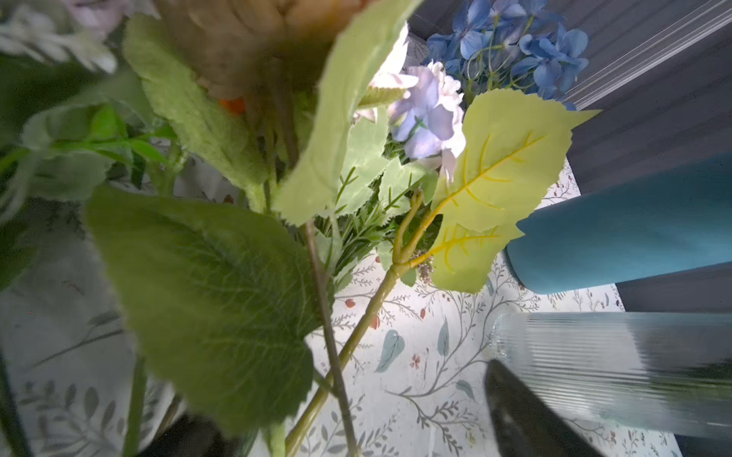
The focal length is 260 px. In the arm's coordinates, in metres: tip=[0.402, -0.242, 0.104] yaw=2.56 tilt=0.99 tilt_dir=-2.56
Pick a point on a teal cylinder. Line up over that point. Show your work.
Teal cylinder: at (646, 227)
Where the gripper would land: (291, 364)
Error right in the picture ≈ 0.259 m
Error up in the picture ≈ 0.099 m
Picture right, in the arm's axes = (cos(yaw), sin(yaw)) = (cos(2.56), sin(2.56)) = (-0.836, 0.549)
Picture up, in the arm's axes = (-sin(yaw), cos(yaw)) = (-0.549, -0.836)
Move = error right * picture right + error up * picture up = 0.259 * (-0.836, 0.549) + 0.099 * (-0.549, -0.836) = (-0.271, 0.059) m
Target = tip + move = (0.402, -0.242) + (-0.271, 0.059) = (0.131, -0.183) m
Distance to move = sqrt((-0.271)^2 + 0.059^2) = 0.277 m
Lined up before the move (within 0.02 m)? 0.277 >= 0.02, so no
